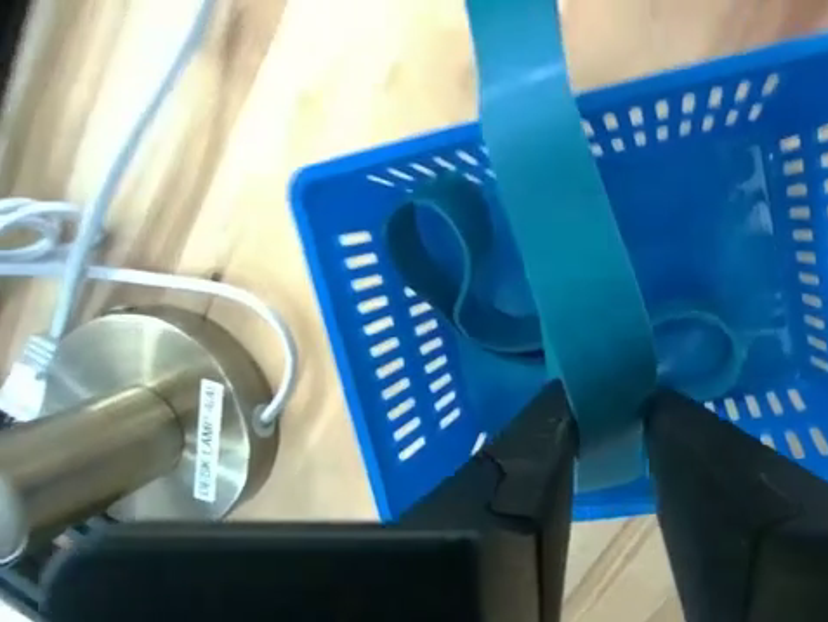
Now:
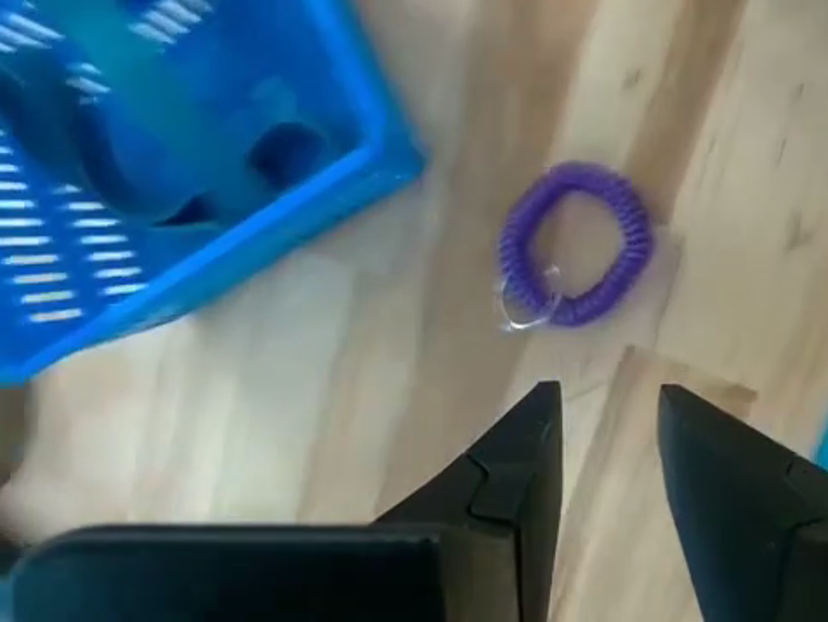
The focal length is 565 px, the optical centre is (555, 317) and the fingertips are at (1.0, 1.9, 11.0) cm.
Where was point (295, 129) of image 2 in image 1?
[715, 327]
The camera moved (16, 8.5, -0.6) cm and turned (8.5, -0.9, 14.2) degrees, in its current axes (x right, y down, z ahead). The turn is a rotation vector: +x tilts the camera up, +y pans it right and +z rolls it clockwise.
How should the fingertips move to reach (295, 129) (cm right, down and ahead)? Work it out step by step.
Same point in image 1: (715, 327)
Lens distortion: small
Corrected for the turn = (715, 327) rotated by (-8.5, 0.9, -14.2) degrees = (734, 370)
Shift in x = 734 - 295 = 439 px
Pixels from centre = 734 - 555 = 179 px
Depth = (focal length * move right - pixels from centre * move ahead) / shift = (565 * 16 - 179 * (-0.6)) / 439 = (9040 - (-107.4)) / 439 = 9147.4 / 439 = 20.8 cm
Right of the camera ≈ -9.7 cm
Down from the camera ≈ -7.0 cm
Offset = (right, down, depth) - fingertips = (-9.7, -7.0, 20.8) - (1.0, 1.9, 11.0) = (-10.7, -8.9, 9.8) cm
Is that point where the fingertips would close? no
